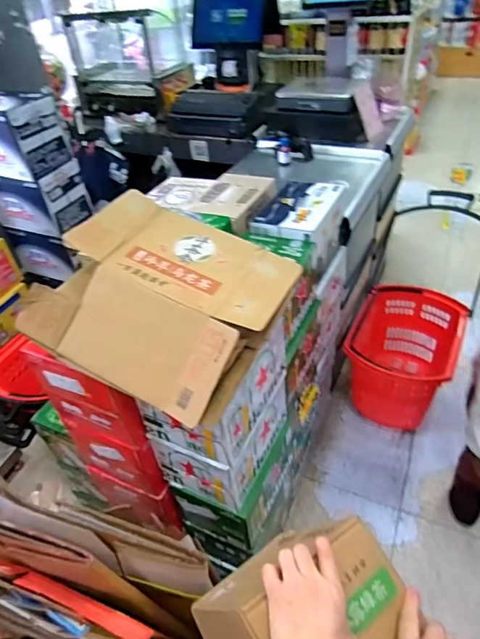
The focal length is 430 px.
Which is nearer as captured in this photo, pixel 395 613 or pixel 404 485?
pixel 395 613

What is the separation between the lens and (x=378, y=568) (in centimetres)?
48.3

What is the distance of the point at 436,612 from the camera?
1.303 meters

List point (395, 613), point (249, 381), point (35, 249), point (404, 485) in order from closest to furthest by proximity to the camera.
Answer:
point (395, 613) < point (249, 381) < point (404, 485) < point (35, 249)

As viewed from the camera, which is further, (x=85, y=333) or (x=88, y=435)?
(x=88, y=435)

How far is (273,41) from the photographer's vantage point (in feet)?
7.760

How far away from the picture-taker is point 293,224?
114.6cm

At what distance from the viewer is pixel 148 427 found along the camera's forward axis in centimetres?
90.6

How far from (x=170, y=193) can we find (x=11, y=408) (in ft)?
2.854

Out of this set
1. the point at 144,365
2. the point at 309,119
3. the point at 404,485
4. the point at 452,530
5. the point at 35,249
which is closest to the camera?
the point at 144,365

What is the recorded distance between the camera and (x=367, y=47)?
2.151m

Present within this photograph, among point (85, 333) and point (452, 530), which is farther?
point (452, 530)

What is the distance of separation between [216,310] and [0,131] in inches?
62.35

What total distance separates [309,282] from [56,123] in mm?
1471

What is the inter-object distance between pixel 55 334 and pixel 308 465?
4.006 ft

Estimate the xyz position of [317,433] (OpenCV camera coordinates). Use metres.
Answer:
(0.321, 0.474, 1.792)

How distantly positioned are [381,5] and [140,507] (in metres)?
2.481

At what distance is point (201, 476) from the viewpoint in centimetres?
92.1

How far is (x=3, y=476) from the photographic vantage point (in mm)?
1746

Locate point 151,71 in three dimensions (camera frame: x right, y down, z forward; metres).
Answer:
(-0.490, -1.381, 2.400)

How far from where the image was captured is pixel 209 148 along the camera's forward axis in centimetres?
219.5

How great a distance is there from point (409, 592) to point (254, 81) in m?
2.418

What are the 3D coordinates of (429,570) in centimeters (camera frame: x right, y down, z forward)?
(61.2, 81.1, 139.4)
